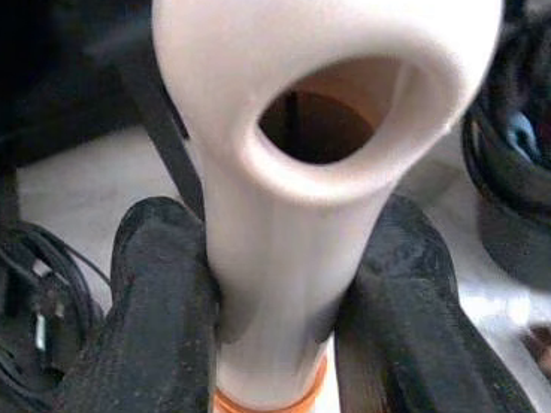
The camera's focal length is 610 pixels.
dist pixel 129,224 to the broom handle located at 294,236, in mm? 33
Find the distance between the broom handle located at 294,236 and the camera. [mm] 70
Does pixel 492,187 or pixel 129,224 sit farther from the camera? pixel 492,187
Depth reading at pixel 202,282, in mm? 77
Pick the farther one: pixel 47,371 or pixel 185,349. pixel 47,371
